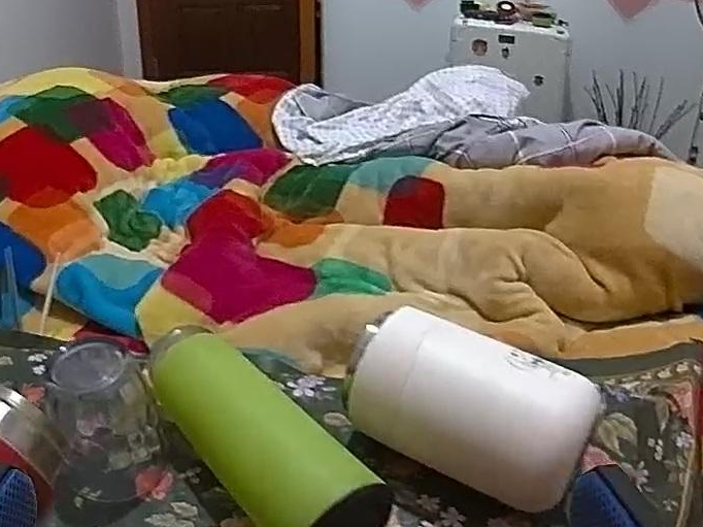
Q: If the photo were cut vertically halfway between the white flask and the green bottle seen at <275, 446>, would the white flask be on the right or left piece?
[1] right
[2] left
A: [1]
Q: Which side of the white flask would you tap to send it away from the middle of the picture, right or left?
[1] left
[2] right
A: [1]
